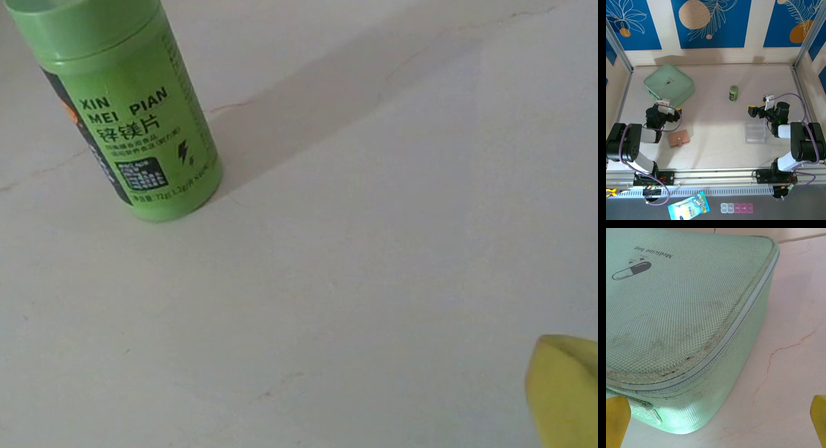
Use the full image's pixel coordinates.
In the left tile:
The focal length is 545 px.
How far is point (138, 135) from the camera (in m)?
0.206
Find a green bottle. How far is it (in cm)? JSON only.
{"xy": [123, 86], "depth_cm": 19.1}
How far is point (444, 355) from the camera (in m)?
0.174
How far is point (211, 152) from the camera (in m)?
0.239
